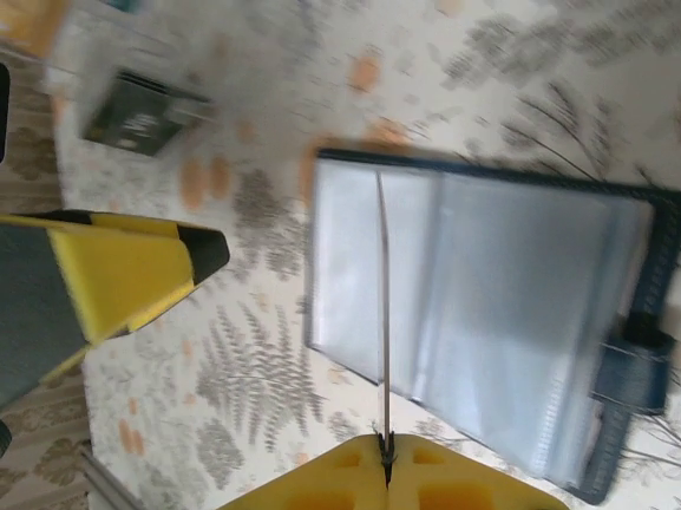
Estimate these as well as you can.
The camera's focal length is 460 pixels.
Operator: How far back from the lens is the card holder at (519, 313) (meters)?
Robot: 0.158 meters.
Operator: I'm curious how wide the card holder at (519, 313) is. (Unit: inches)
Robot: 4.0 inches.
